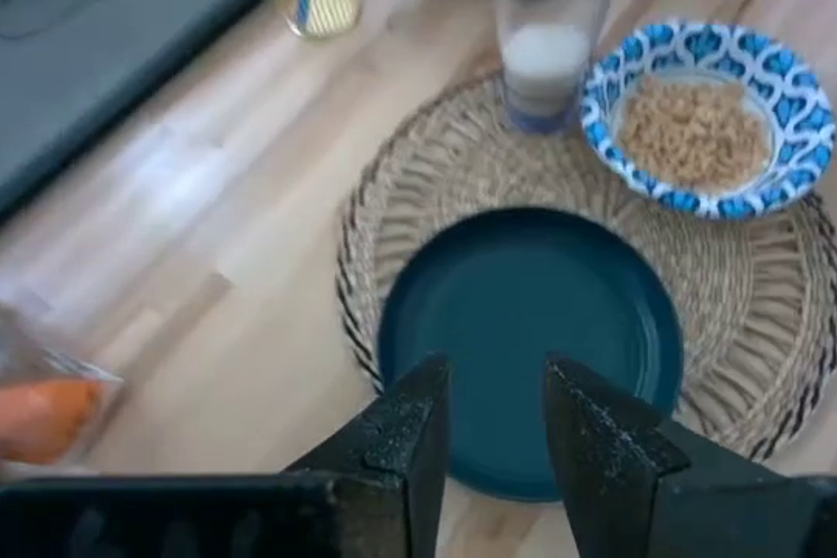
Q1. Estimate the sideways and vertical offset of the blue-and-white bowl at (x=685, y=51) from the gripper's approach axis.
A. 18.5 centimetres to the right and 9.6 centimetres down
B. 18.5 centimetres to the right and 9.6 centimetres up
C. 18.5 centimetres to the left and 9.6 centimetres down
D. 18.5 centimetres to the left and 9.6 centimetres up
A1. B. 18.5 centimetres to the right and 9.6 centimetres up

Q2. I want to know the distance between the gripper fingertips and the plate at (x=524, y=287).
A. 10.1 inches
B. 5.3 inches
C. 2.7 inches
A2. A. 10.1 inches

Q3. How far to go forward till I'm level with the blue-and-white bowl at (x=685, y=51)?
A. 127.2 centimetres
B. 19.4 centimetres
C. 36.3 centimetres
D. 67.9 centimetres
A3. C. 36.3 centimetres

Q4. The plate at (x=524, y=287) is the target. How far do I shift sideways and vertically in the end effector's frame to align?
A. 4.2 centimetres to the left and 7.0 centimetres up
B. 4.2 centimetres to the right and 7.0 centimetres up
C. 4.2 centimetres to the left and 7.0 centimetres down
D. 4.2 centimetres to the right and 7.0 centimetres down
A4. D. 4.2 centimetres to the right and 7.0 centimetres down

